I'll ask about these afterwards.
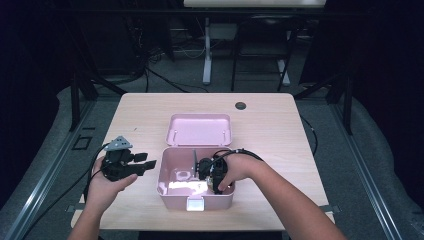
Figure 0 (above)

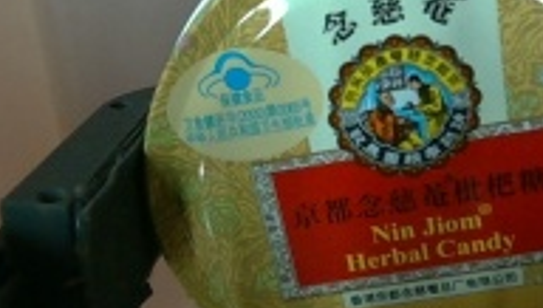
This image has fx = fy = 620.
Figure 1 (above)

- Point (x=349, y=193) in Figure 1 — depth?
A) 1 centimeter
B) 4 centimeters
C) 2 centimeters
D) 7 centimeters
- D
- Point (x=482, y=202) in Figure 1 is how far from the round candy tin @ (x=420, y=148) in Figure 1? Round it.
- 1 centimeter
